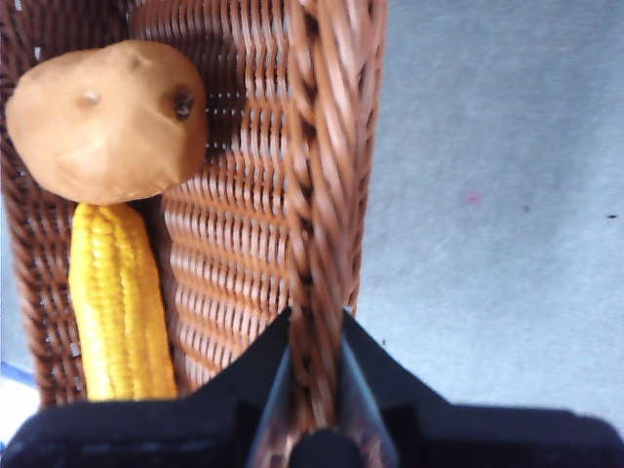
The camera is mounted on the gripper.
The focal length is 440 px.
4 cm — is point column 359, row 35 closer than that to the camera? True or false?
False.
How much distance separates the camera from point column 331, row 316? [centimetres] Round it.
~11 cm.
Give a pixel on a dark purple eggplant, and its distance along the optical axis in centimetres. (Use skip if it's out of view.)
skip
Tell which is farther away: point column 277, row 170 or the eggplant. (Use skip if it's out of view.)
skip
